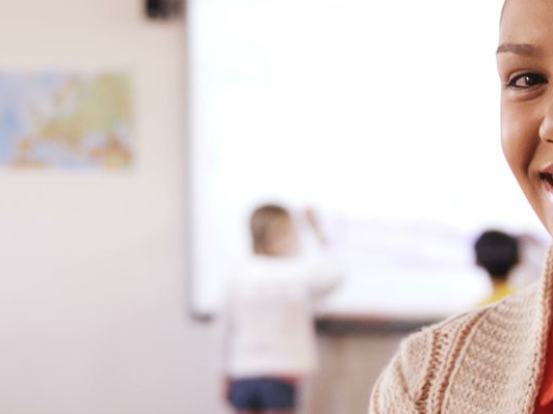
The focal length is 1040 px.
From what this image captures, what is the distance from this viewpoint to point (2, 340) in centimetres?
426

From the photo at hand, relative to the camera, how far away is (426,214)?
3978 millimetres

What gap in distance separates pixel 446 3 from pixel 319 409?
164 cm

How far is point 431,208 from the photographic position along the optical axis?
13.0ft

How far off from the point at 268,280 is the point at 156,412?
82 centimetres

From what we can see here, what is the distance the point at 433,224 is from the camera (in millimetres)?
3970

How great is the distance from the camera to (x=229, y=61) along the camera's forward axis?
160 inches

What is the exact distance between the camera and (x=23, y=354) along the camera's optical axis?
4253mm

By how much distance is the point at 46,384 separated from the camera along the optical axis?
4.25 m

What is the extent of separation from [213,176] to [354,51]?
0.73 m

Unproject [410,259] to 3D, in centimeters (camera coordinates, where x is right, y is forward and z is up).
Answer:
(51, 399, -20)

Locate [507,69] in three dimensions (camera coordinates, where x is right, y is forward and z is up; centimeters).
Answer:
(19, 86, 11)

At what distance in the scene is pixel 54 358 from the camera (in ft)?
13.9

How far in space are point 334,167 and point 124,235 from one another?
34.9 inches

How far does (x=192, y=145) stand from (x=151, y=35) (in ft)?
1.55

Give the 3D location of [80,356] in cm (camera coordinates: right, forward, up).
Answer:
(-79, 422, -61)

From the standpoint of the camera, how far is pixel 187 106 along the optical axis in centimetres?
408

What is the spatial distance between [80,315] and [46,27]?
3.85ft
